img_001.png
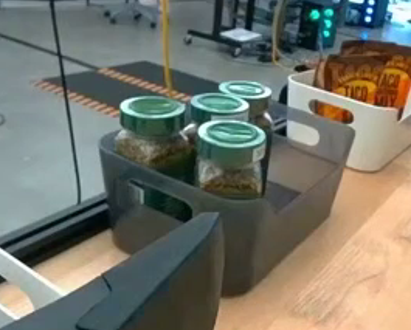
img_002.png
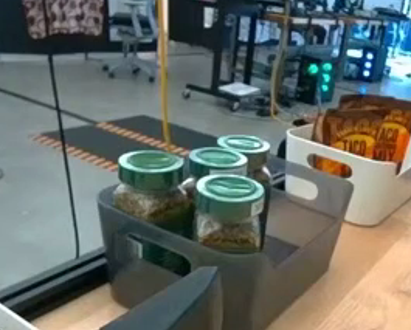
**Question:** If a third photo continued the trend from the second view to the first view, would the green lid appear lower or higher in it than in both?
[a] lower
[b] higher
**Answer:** b

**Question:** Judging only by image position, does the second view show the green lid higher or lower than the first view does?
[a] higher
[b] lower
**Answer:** b

